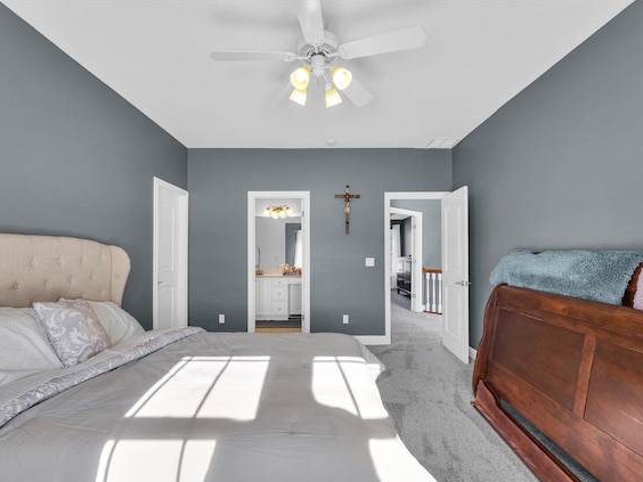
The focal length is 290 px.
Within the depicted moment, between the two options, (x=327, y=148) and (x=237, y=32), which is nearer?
(x=237, y=32)

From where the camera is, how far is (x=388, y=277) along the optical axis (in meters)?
3.99

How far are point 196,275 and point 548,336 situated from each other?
12.2 feet

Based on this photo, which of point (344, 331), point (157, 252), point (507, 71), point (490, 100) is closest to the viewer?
point (507, 71)

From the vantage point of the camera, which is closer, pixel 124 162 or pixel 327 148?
pixel 124 162

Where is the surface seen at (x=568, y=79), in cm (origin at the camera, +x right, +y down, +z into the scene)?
(172, -113, 209)

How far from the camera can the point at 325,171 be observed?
398 cm

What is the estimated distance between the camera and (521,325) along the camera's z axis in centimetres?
210

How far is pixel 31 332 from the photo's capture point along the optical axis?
1358 millimetres

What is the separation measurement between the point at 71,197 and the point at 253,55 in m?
1.65

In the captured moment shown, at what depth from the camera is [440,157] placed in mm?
4007

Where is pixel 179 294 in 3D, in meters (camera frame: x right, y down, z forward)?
(-1.83, 0.69, 3.75)

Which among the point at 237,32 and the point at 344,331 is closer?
the point at 237,32

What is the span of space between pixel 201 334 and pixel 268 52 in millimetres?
1928

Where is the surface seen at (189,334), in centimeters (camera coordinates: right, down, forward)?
(-97, 69, 214)

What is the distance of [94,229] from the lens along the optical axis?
228 cm

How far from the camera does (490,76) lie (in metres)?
2.33

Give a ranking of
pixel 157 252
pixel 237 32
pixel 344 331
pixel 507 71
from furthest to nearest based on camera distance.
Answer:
pixel 344 331 > pixel 157 252 > pixel 507 71 > pixel 237 32

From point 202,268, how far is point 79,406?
9.35 ft

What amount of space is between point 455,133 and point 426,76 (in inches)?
54.5

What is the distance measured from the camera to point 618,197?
69.3 inches

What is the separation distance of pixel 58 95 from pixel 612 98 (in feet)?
11.6

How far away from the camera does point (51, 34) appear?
6.03 ft
